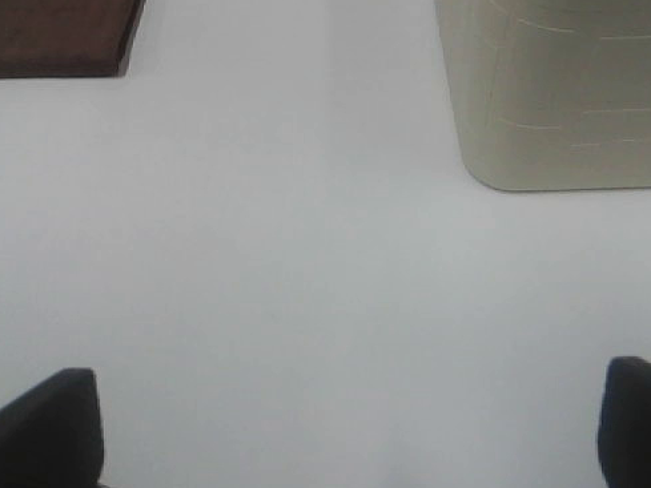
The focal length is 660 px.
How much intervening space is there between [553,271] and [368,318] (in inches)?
4.51

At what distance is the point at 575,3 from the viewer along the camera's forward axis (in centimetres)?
28.3

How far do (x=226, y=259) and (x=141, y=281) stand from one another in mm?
52

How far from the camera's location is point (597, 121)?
0.354m

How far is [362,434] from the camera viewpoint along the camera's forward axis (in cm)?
34.6

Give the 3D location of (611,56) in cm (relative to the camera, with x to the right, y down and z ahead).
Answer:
(13.4, -8.8, 30.9)

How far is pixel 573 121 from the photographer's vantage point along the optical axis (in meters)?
0.353

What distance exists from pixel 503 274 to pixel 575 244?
5.1cm

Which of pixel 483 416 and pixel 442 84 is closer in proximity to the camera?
pixel 483 416

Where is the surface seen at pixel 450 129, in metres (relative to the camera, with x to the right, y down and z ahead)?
(0.087, -0.080, 0.460)

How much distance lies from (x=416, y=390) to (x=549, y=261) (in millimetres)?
117

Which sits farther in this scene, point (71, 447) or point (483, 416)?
point (483, 416)

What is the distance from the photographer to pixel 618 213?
1.359 feet

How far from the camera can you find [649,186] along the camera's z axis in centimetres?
41.7

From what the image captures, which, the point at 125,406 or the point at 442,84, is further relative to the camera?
the point at 442,84

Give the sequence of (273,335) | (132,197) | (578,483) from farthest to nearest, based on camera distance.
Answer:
(132,197) → (273,335) → (578,483)

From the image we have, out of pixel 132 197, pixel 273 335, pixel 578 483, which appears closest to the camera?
pixel 578 483

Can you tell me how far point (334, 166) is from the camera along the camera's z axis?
44.7 cm

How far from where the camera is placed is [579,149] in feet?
1.235

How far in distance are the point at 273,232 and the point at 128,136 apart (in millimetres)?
134

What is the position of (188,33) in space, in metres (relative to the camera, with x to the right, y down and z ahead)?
(-0.107, -0.165, 0.527)

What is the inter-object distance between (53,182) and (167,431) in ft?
0.639

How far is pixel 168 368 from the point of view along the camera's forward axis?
1.221ft
